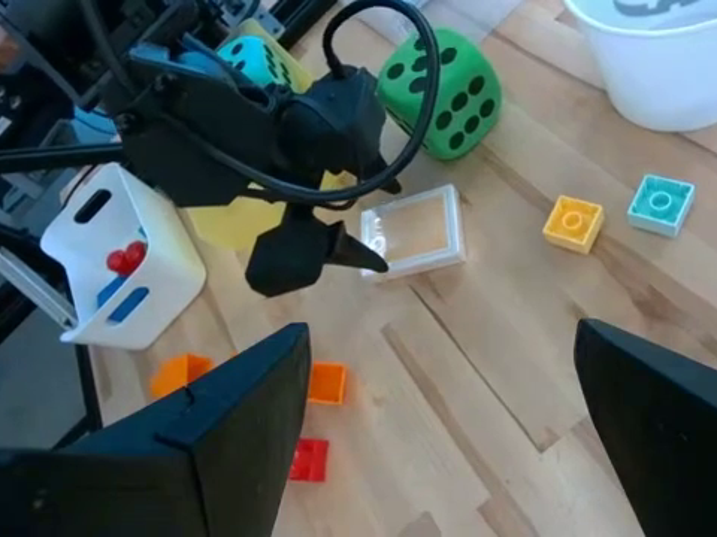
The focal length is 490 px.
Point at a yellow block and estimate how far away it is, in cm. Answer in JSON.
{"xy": [577, 217], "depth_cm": 34.8}
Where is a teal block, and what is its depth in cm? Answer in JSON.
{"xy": [659, 208], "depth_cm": 32.3}
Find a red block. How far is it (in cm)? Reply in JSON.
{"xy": [308, 470], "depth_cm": 37.2}
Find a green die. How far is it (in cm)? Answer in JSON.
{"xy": [471, 90], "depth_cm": 39.1}
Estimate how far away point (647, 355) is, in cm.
8.5
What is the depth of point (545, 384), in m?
0.34
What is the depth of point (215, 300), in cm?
51.9
